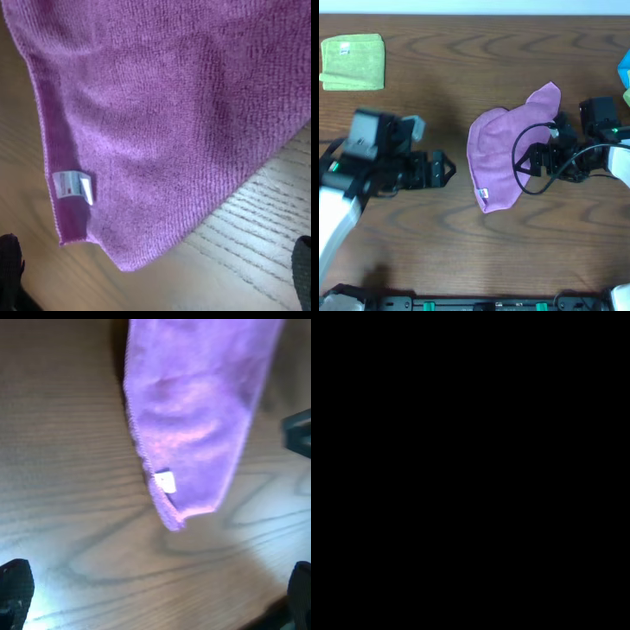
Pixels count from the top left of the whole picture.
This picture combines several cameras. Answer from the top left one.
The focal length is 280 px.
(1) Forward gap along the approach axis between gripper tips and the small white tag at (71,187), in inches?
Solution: 4.2 in
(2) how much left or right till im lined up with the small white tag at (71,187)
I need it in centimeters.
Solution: Left by 6.1 cm
